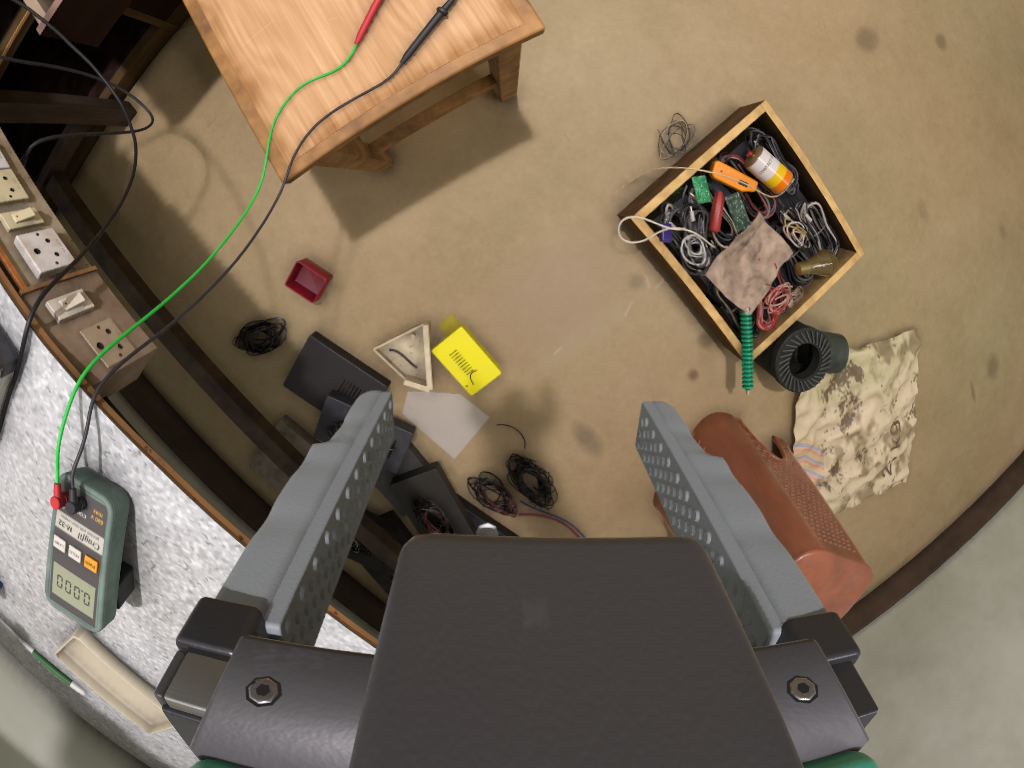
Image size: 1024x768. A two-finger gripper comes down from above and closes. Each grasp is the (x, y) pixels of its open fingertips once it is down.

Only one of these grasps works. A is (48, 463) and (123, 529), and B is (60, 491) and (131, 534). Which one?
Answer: B

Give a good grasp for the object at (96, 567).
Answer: [[58, 488], [133, 535]]

